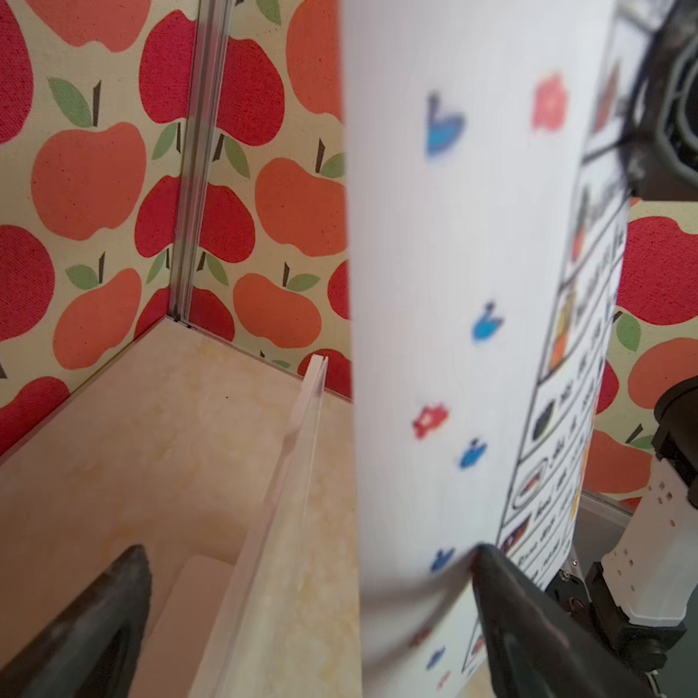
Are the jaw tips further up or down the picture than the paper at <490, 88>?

down

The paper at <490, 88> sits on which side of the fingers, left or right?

right

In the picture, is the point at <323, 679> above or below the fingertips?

below

